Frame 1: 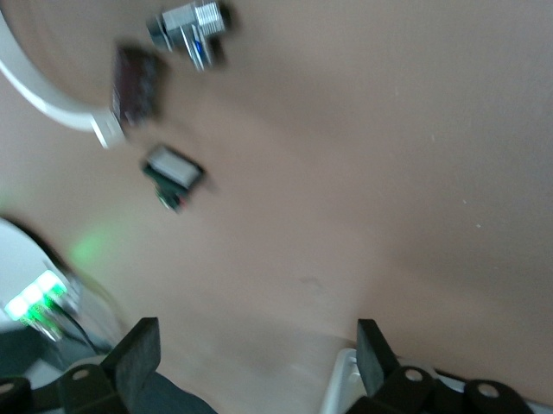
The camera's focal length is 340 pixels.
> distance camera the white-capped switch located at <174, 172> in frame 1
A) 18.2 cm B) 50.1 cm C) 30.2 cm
C
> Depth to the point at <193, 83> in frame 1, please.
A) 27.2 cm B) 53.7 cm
A
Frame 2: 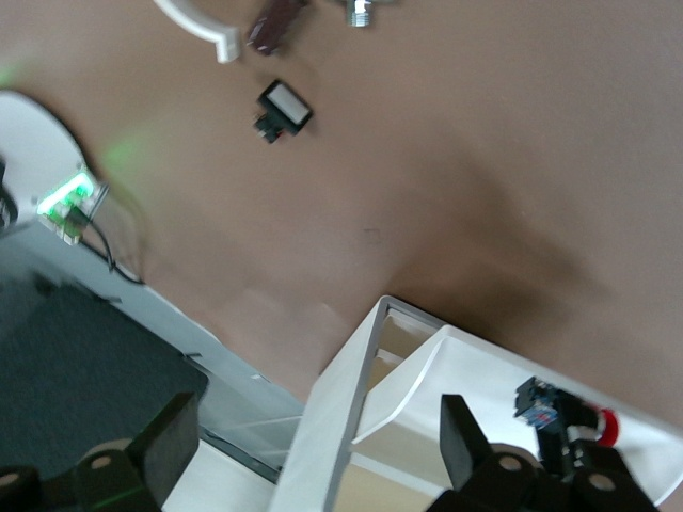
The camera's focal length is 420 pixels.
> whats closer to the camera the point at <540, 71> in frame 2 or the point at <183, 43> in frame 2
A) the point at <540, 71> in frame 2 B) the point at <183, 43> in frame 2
A
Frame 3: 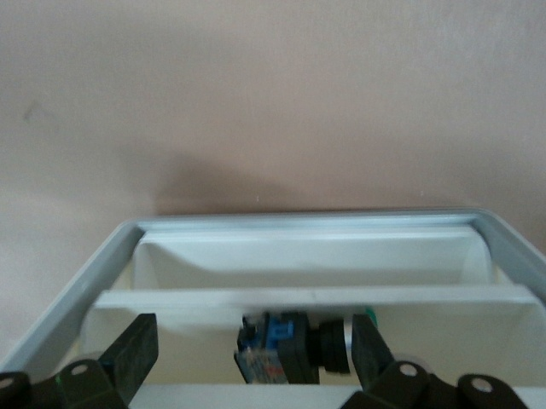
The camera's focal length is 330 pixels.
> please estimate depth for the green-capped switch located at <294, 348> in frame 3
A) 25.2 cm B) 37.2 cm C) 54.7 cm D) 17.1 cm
D
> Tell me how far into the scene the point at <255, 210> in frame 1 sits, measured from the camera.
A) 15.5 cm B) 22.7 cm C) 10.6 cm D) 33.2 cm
D
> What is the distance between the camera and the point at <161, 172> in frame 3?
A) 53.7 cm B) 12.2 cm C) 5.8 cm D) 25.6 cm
D
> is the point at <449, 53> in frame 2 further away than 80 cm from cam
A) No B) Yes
A
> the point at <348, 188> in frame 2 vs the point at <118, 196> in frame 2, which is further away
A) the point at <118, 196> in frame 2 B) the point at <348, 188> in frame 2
A
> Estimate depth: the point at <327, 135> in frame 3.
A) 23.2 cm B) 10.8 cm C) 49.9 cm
A
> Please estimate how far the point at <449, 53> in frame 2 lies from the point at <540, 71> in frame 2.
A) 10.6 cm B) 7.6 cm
B
